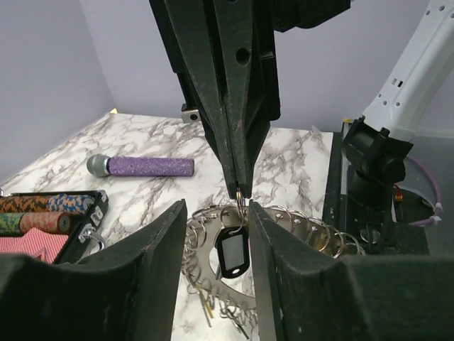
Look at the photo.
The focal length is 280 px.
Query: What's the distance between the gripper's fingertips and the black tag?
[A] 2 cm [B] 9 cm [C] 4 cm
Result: [C]
